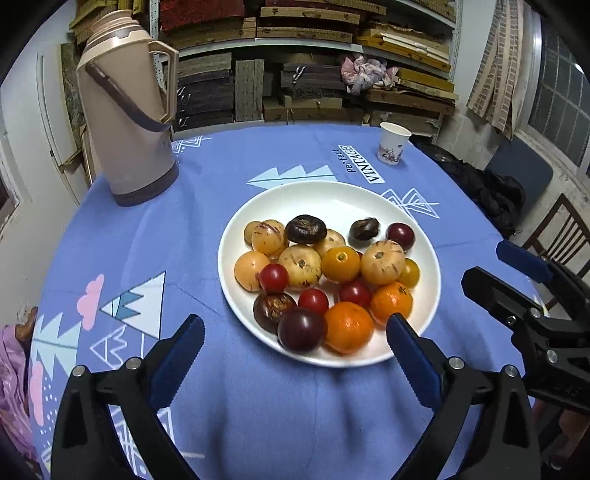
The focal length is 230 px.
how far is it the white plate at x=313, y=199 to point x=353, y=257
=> Around 5.8 inches.
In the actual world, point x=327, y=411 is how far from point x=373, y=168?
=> Around 17.3 inches.
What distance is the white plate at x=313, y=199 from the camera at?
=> Around 12.8 inches.
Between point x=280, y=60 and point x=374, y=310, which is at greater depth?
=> Point x=280, y=60.
